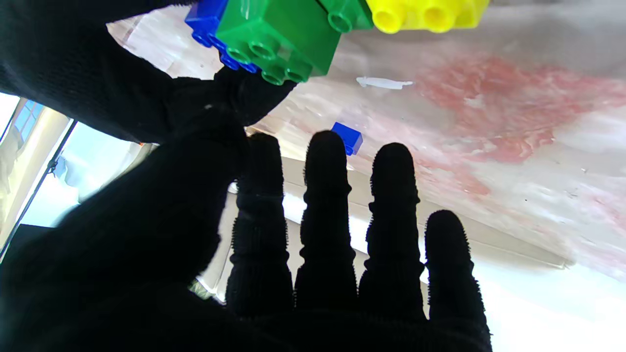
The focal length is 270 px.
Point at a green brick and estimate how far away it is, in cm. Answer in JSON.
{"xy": [277, 33], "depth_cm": 8.4}
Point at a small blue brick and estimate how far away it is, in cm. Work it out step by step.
Location: (350, 136)
Opposite edges: (342, 124), (357, 150)
Size in pixels = sqrt((357 - 342)^2 + (150 - 124)^2) = 30 px
Real size ≈ 3.5 cm
Depth = focal length * real size / size in pixels = 270 * 3.5 / 30 = 31.5 cm
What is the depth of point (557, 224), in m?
0.254
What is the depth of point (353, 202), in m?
0.513
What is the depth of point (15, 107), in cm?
208.7
